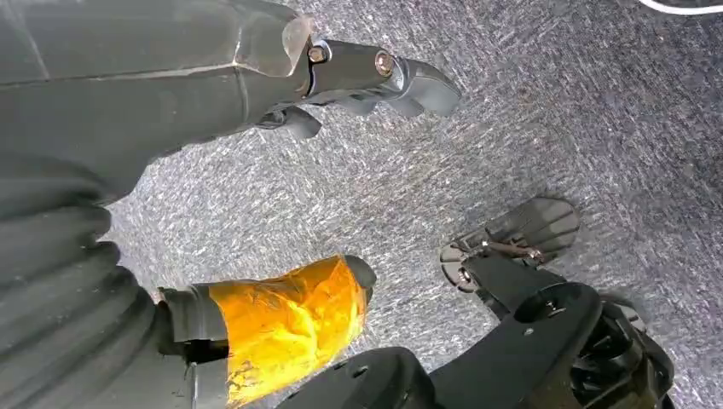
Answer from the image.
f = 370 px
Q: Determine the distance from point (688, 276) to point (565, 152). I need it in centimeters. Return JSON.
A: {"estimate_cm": 22}
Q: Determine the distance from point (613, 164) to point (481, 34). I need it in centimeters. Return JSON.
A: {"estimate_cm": 25}
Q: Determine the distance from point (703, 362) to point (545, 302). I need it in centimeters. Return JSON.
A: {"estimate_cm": 44}
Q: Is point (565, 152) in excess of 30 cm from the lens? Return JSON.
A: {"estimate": true}
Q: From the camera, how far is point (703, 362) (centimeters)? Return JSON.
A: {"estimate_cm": 49}
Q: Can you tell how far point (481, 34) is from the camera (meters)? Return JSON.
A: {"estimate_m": 0.53}
